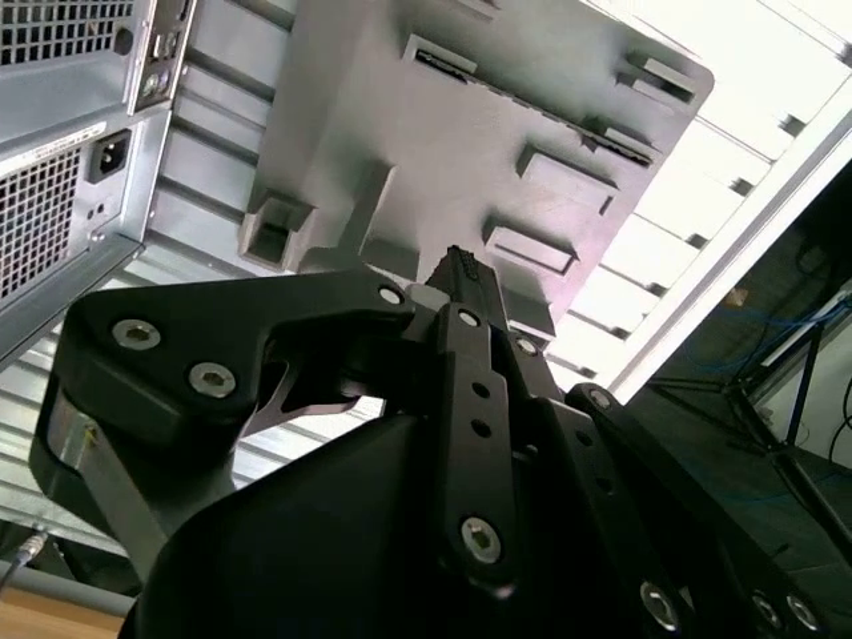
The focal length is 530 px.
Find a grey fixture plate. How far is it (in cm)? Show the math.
Pixel: (549, 72)
Opposite edges: (280, 83), (649, 183)
Apparent span = √((649 - 280)² + (183 - 83)²) = 382 px
True span ≈ 21.8 cm
Distance from the camera = focal length × true span / apparent span = 530 × 21.8 / 382 = 30.2 cm
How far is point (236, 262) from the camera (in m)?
0.354
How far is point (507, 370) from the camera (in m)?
0.121
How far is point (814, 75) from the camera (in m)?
0.280
